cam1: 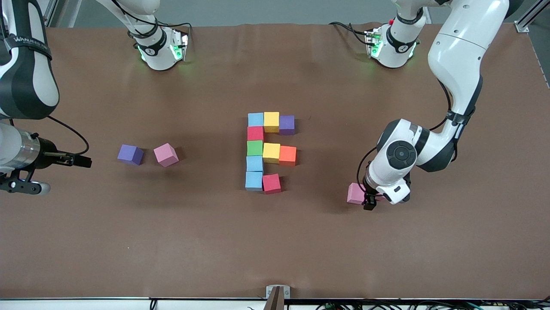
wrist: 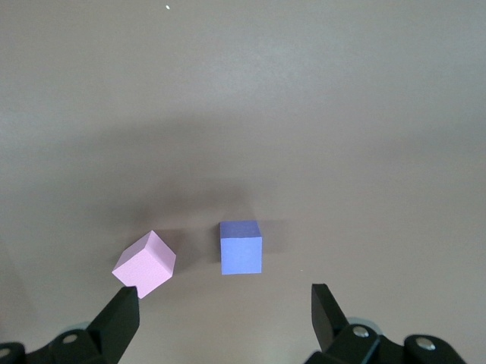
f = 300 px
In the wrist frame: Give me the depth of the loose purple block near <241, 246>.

The camera sees the loose purple block near <241, 246> at a depth of 42.5 centimeters.

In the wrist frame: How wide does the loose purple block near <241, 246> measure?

The true width of the loose purple block near <241, 246> is 6.0 centimeters.

